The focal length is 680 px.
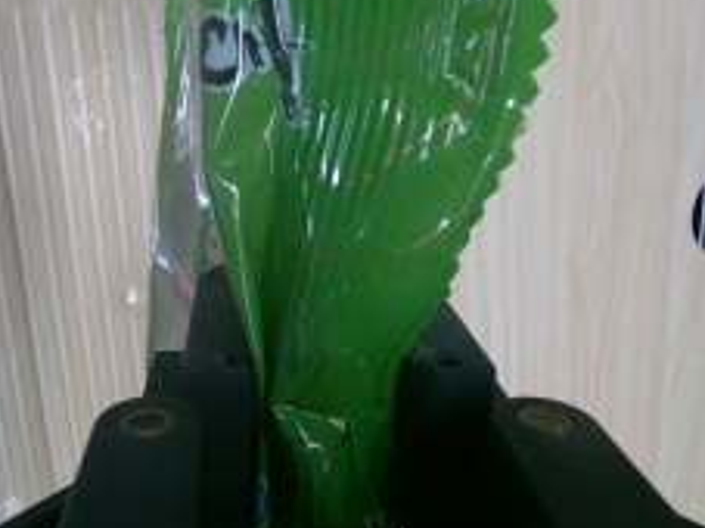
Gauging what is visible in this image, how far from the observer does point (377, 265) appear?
2.91 inches

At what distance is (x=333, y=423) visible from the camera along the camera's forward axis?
3.08 inches

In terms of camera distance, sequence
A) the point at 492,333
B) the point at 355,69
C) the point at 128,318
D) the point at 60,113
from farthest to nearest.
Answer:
the point at 492,333, the point at 128,318, the point at 60,113, the point at 355,69

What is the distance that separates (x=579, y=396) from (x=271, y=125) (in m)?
0.365

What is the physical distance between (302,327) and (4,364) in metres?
0.237

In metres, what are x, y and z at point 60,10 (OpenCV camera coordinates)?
(-0.112, -0.098, 0.247)

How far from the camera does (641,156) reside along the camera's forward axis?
37.8 cm

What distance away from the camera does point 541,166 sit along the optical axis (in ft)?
1.161

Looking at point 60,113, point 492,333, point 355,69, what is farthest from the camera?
point 492,333

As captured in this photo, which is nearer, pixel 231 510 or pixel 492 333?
pixel 231 510

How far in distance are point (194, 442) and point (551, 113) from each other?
31.8cm

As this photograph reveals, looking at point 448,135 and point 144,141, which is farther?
point 144,141

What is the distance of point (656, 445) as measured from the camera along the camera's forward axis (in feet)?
1.414

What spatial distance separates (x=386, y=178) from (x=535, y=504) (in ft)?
0.112

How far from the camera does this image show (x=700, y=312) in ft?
1.381

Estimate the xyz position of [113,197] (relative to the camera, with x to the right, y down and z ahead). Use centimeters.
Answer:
(-9.9, -2.8, 26.9)

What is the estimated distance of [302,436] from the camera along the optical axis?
0.251 ft

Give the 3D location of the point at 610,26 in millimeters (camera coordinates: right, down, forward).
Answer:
(123, -116, 353)

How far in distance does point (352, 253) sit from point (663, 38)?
0.351 meters

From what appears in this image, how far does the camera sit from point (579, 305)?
383 millimetres

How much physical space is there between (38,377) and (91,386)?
0.023m

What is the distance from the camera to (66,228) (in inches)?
10.38

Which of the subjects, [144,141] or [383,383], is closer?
[383,383]
